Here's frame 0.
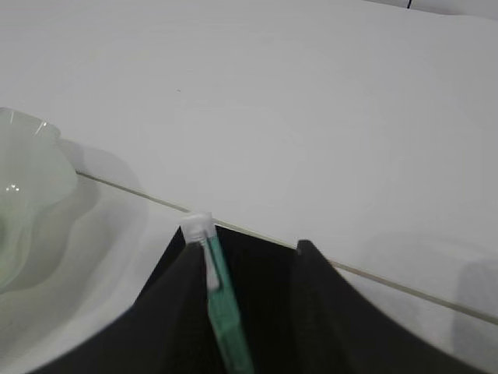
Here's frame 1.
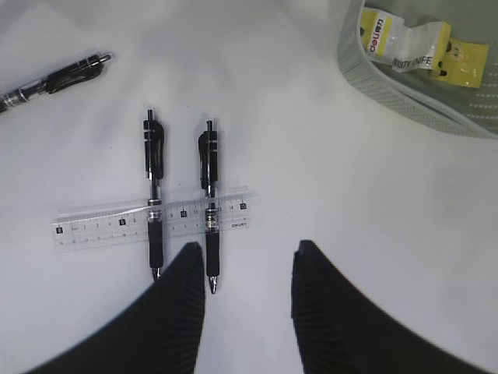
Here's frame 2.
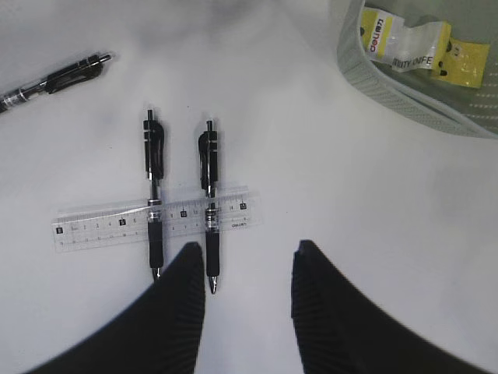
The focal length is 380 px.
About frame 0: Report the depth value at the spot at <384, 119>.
about 427mm
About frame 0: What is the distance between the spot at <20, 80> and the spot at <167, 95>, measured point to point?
about 182mm
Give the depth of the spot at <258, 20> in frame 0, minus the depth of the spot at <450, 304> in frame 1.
264mm
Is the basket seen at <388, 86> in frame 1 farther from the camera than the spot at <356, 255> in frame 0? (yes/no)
no
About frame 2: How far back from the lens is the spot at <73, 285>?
about 327mm
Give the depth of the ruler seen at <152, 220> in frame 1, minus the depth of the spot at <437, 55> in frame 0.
-225mm
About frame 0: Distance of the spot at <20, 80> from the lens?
about 462mm
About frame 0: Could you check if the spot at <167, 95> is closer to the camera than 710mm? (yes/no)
yes
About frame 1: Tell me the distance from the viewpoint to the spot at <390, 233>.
about 341mm
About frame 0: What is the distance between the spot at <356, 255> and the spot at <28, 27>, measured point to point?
about 559mm
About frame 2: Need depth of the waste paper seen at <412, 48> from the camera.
about 322mm
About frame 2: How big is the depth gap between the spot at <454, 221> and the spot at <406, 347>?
about 277mm
